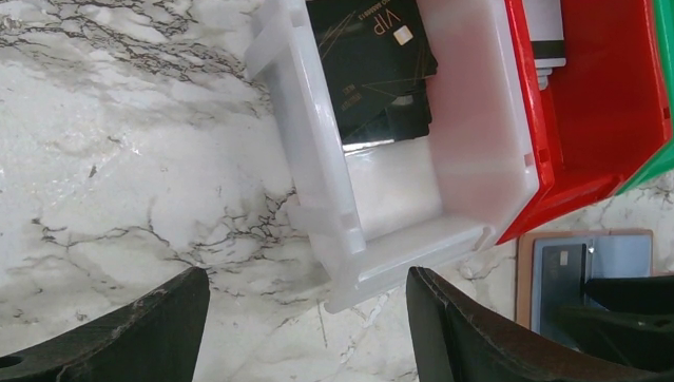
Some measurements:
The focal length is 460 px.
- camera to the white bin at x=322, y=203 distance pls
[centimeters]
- 22 centimeters
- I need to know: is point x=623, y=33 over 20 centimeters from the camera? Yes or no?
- Yes
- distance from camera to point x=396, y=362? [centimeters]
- 30 centimeters
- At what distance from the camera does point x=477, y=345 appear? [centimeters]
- 8 centimeters
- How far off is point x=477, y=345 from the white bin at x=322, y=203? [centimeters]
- 14 centimeters
